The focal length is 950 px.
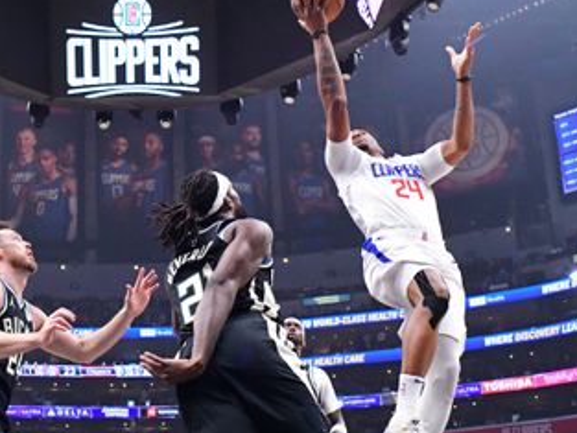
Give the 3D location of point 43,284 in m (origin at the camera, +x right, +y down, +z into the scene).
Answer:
(-12.65, 3.50, 47.59)

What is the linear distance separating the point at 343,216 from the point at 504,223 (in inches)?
299

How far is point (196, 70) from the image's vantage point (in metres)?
9.00

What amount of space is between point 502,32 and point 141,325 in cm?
2146

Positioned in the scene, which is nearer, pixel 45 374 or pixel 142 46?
pixel 142 46

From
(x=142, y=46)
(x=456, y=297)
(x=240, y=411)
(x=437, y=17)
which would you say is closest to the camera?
(x=240, y=411)

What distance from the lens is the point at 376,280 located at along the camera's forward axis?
18.2 ft

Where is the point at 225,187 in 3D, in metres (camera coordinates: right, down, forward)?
(-0.32, -0.15, 4.74)

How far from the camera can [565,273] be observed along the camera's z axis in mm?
43430

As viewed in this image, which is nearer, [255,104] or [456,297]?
[456,297]

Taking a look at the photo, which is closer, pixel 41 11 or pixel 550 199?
pixel 41 11

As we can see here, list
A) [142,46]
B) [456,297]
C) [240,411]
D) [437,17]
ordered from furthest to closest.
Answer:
[437,17], [142,46], [456,297], [240,411]

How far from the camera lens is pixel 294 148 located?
4672 cm

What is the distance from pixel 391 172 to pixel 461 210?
42.9 metres

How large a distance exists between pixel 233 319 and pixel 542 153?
1687 inches

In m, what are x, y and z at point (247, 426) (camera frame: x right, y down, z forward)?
(-0.18, 0.91, 4.05)

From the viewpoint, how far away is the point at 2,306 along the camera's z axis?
16.1 ft

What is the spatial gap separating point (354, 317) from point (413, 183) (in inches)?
1589

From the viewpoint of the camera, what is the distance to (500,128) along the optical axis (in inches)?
1802

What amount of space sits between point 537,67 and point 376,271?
40875 millimetres

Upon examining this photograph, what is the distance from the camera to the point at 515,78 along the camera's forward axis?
44.9 meters

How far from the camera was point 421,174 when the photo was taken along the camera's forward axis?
5774mm

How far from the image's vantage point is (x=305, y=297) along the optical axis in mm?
48016
